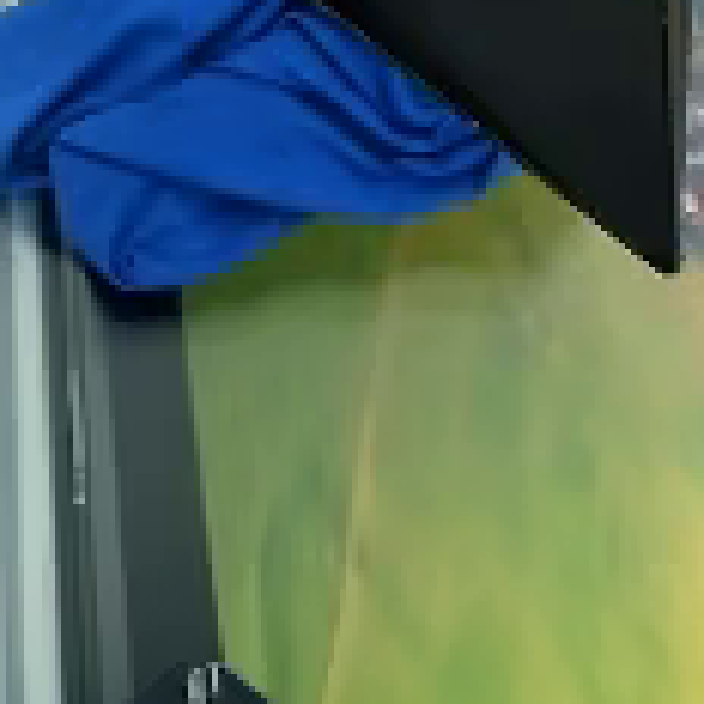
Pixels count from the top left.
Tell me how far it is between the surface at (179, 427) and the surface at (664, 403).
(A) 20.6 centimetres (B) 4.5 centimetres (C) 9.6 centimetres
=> A
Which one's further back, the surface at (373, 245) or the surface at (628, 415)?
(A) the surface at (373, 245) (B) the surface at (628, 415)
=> A
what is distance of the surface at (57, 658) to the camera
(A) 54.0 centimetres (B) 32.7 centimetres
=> A
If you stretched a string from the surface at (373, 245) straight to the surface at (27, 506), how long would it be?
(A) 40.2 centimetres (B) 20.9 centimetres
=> B
